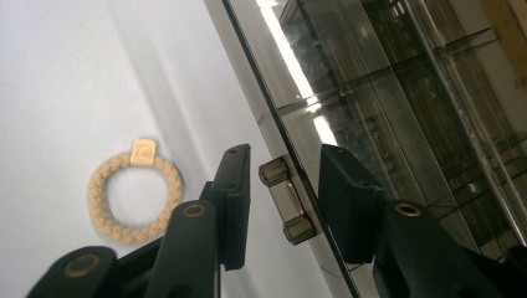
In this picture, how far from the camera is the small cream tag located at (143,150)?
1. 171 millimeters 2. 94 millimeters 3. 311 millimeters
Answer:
1
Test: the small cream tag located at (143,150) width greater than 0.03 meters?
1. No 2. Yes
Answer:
1
